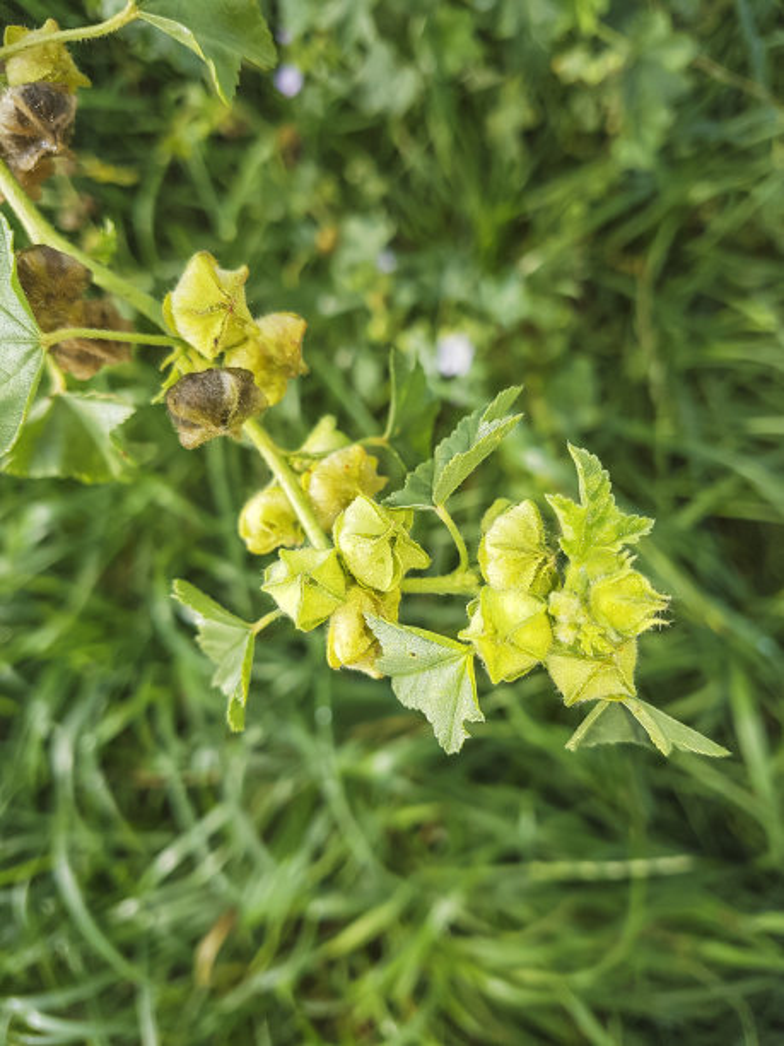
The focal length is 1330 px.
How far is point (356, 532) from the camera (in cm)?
19.0
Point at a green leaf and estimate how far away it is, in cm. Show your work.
Position in the image: (222, 646)
Edge pixels: (187, 581), (243, 728)
Apparent span = sqrt((243 - 187)^2 + (728 - 581)^2) = 157 px
Physical span: about 2.5 cm
Distance = focal length * physical span / apparent span = 1330 * 2.5 / 157 = 21.2 cm
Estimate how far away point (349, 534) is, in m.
0.190
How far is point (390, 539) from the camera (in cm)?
19.1
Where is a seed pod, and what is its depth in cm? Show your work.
Position in the image: (212, 404)
Edge pixels: (171, 419), (257, 388)
Apparent span = sqrt((257 - 171)^2 + (419 - 388)^2) = 91 px
Physical span: about 1.3 cm
Distance = focal length * physical span / apparent span = 1330 * 1.3 / 91 = 19.0 cm
